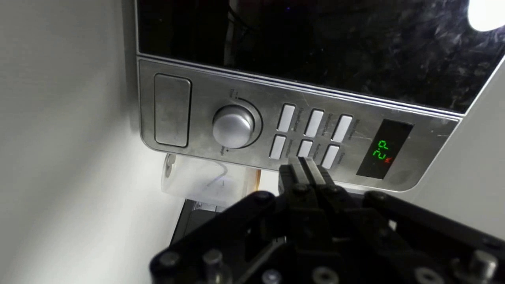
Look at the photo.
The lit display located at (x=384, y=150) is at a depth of 0.230 m.
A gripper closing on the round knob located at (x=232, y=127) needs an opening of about 0.030 m.
